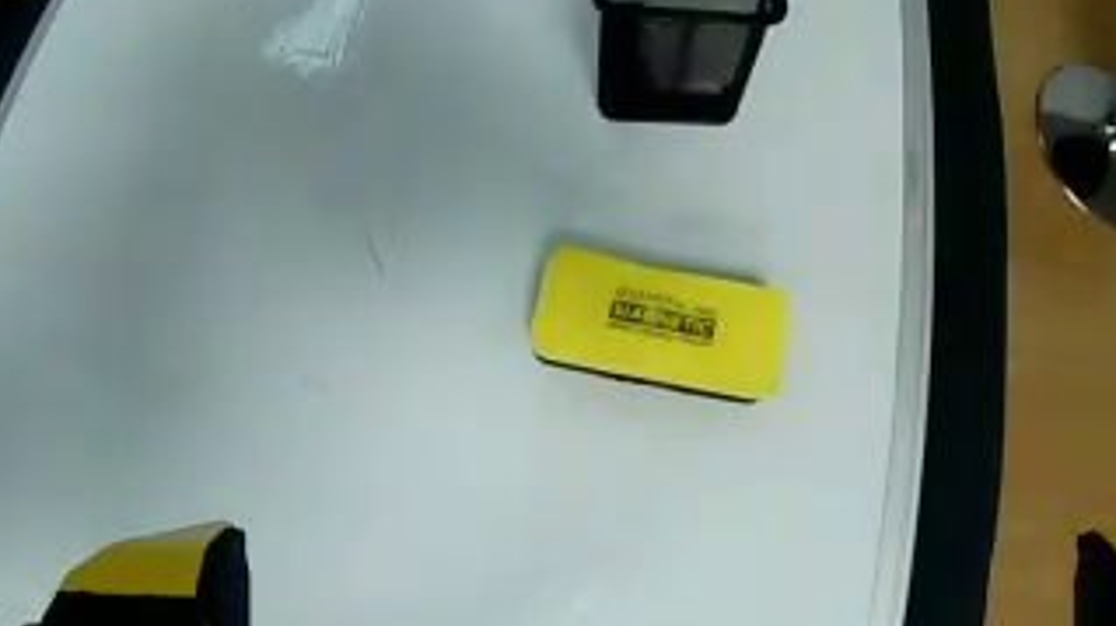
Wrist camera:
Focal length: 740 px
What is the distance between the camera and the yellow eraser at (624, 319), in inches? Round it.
Approximately 12 inches.
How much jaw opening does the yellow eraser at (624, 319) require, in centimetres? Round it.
Approximately 5 centimetres.
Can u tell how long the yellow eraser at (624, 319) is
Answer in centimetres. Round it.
Approximately 11 centimetres.
